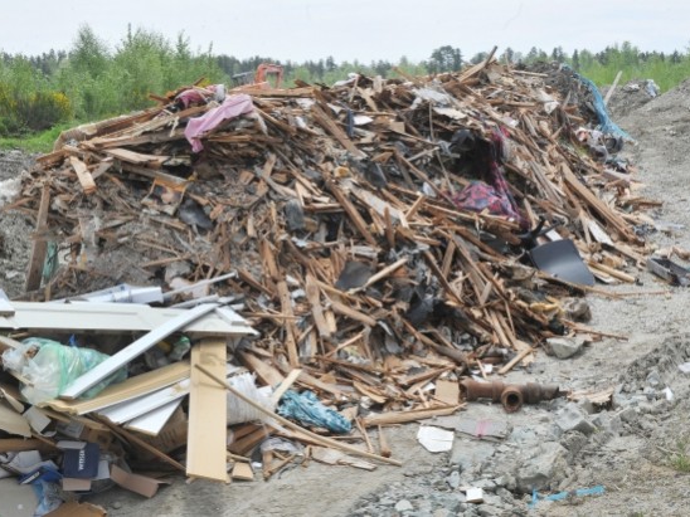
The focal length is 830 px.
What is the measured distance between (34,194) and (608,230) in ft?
24.0

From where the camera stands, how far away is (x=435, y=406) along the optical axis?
21.0 ft

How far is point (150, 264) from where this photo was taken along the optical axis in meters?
7.08

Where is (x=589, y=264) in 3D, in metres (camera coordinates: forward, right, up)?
(9.80, 2.88, -0.07)

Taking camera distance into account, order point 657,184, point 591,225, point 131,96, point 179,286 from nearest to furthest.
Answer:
point 179,286
point 591,225
point 657,184
point 131,96

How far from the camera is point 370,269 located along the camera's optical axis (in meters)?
7.58

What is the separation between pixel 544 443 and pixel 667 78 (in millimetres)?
23339

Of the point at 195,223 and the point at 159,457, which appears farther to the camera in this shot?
the point at 195,223

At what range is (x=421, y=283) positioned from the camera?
7.60 m

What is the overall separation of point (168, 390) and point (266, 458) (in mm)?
806

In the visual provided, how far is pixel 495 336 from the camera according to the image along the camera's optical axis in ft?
25.1

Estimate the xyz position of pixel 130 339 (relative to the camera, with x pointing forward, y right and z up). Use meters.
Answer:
(6.10, -1.58, -0.59)

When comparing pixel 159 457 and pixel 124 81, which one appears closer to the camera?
pixel 159 457

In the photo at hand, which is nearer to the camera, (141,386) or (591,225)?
(141,386)

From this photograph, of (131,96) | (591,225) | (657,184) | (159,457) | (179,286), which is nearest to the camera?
(159,457)

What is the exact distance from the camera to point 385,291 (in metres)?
7.48

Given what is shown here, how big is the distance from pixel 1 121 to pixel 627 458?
21988 mm

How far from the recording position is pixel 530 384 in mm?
6513

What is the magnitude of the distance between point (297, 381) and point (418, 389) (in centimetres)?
99

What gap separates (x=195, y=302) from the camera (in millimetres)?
6673

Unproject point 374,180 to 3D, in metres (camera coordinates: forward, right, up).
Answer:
(8.83, 0.31, 0.83)

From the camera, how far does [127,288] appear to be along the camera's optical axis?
676 cm

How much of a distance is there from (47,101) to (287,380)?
810 inches
